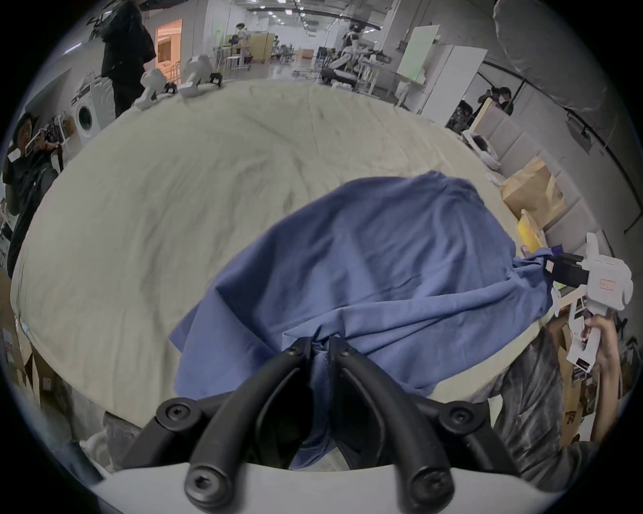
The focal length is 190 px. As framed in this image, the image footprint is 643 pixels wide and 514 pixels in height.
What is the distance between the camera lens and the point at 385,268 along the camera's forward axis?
19.0 centimetres

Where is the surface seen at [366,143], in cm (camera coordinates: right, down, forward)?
(9.6, -24.1, 34.6)

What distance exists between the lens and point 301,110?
388 mm

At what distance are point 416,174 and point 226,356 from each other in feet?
1.353

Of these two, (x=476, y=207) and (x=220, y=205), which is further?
(x=476, y=207)

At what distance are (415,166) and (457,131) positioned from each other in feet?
13.195

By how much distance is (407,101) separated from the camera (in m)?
2.848

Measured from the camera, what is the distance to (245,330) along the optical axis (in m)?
0.123

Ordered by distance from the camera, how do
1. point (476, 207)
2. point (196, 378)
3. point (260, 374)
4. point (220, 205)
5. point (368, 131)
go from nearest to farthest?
point (260, 374)
point (196, 378)
point (220, 205)
point (476, 207)
point (368, 131)

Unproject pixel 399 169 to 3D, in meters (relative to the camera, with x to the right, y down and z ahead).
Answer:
(0.148, -0.169, 0.318)

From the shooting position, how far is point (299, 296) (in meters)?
0.159

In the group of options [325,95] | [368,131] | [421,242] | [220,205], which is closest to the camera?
[220,205]

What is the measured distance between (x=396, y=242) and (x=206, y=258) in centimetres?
20.3

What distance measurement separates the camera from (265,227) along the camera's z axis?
185mm

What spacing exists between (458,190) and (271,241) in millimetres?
371

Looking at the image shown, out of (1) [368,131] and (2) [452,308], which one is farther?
(1) [368,131]

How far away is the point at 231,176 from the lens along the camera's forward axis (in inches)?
8.47

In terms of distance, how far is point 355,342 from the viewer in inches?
5.55

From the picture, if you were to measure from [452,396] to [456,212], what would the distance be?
291mm

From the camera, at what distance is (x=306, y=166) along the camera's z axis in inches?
9.98

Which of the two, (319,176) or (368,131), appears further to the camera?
(368,131)

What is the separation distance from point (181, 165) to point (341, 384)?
1.063 ft

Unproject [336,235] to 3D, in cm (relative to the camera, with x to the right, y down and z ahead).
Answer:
(1.6, -2.4, 19.7)
